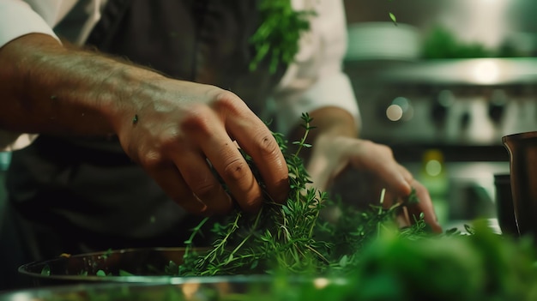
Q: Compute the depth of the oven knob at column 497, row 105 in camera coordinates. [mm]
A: Roughly 1424 mm
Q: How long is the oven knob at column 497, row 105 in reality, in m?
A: Roughly 0.055 m
